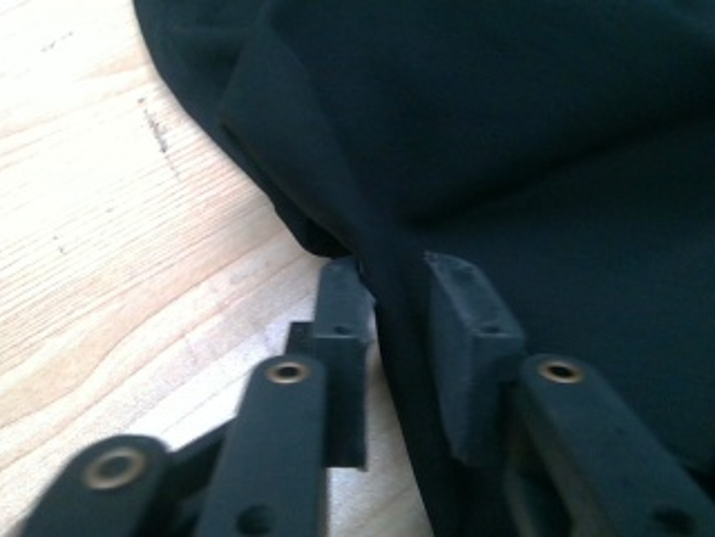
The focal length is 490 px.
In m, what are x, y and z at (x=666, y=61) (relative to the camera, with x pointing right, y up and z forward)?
(0.079, 0.053, 0.125)

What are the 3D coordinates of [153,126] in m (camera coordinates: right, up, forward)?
(-0.072, 0.050, 0.169)

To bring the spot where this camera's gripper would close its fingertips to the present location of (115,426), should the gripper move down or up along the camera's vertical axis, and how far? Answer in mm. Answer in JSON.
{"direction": "down", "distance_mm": 34}

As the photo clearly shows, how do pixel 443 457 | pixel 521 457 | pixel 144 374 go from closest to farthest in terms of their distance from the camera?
pixel 521 457 < pixel 443 457 < pixel 144 374

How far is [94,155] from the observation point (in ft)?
0.54

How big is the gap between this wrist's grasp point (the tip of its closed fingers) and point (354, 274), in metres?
0.02

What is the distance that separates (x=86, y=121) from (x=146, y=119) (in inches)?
0.93

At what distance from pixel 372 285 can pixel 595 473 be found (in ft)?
0.18

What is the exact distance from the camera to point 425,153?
0.435 feet

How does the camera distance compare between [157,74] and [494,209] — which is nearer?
[494,209]

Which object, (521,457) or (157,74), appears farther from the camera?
(157,74)

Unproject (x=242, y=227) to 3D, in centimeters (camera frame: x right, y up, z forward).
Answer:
(-3.5, 1.3, 14.7)

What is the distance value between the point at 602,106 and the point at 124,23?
18.2 centimetres

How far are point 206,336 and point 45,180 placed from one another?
8.7cm

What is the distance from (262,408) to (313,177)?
2.40 inches

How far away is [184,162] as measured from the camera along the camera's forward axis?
0.525ft

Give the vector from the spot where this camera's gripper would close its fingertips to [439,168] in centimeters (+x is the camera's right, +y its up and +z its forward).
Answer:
(1.5, 3.4, 1.8)

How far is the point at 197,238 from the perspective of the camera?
147mm

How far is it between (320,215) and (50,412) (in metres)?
0.09

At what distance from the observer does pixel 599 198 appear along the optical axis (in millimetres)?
126

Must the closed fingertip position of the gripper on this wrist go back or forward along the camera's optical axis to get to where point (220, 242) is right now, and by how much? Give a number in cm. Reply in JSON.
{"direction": "forward", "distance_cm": 3.2}

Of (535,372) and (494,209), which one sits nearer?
(535,372)

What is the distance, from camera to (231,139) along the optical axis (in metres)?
0.14

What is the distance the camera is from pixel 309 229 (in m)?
0.13

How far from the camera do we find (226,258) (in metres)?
0.14

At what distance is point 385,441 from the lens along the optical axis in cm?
10.0

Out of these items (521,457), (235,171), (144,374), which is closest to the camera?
(521,457)
